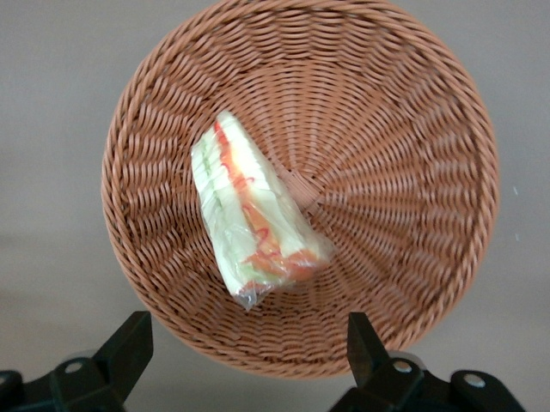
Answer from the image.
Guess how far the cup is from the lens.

I can't tell, because I don't see any cup.

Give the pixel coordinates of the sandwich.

column 250, row 219

